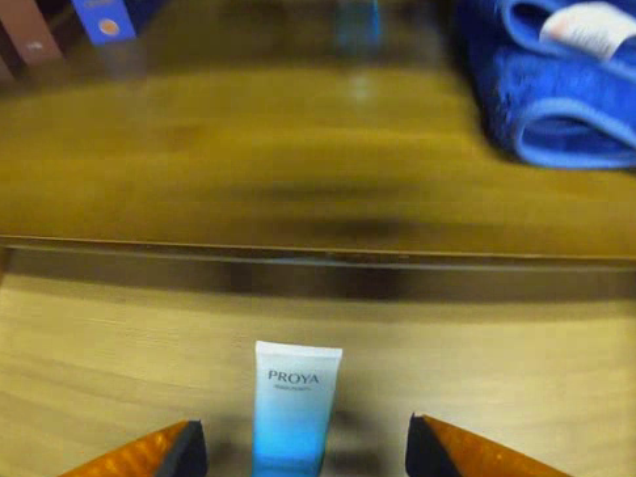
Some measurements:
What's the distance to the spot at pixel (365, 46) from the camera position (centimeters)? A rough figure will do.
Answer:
22 centimeters
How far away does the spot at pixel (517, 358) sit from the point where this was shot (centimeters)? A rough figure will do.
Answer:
21 centimeters
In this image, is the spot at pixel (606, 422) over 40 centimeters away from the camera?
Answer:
nope
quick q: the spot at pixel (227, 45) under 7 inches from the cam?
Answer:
nope
